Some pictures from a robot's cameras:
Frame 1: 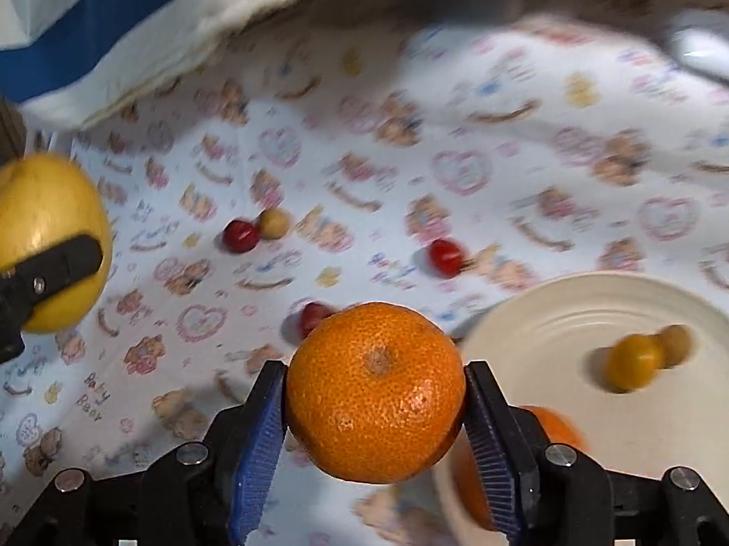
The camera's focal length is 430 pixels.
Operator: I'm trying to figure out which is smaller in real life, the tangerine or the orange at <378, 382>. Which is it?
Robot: The tangerine
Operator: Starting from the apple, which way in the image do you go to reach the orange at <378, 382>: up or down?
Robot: Down
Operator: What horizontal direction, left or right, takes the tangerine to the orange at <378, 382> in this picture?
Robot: Left
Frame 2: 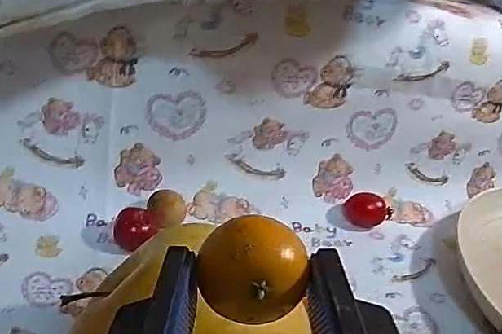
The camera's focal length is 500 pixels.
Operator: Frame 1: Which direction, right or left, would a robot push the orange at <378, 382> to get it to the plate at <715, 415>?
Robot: Right
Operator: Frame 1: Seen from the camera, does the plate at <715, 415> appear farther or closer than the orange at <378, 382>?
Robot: Farther
